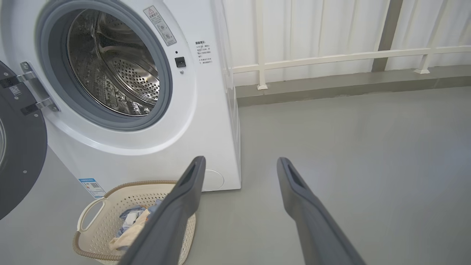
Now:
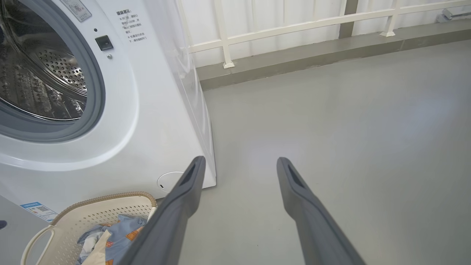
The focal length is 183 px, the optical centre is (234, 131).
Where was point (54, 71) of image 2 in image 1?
[122, 77]
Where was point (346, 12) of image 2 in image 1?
[379, 48]
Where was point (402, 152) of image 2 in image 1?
[424, 186]
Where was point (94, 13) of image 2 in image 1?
[179, 41]
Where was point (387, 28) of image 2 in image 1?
[421, 65]
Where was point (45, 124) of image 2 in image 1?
[117, 116]
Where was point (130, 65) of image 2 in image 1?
[194, 80]
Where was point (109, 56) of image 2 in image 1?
[181, 72]
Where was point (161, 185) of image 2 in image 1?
hidden
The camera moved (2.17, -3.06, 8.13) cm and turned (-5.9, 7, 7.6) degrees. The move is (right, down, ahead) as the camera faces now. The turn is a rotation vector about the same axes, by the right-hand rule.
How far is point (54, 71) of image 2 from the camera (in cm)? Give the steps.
Match in image 1: (122, 77)
Lens distortion: too large to triangulate
Depth ≈ 54.0 cm
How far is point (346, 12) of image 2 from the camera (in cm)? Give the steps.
Match in image 1: (379, 48)
Lens distortion: small
Without the rotation = (379, 48) rotated by (5.9, -7, -7.6) degrees = (340, 15)
Shift in x = 340 - 346 = -6 px, too small to triangulate
Depth ≈ 108.1 cm
